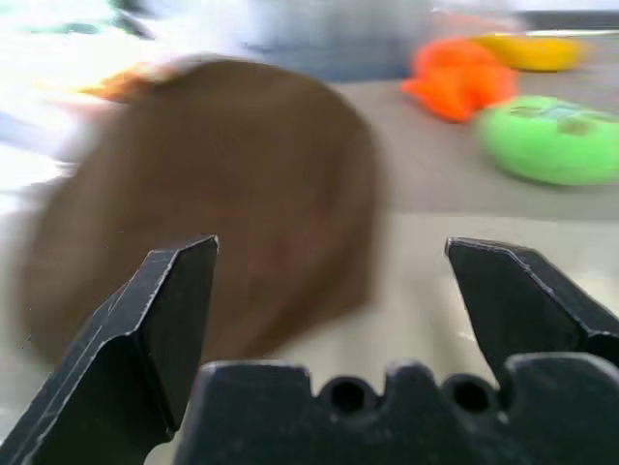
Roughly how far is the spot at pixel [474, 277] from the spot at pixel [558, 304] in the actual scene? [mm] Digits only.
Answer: 28
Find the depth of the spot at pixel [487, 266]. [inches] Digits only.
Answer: 3.3
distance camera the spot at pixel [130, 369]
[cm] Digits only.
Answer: 6.0
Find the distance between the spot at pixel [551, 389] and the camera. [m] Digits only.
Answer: 0.050
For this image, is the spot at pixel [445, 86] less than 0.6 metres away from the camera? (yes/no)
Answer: Yes
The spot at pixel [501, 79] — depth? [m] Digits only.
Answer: 0.400
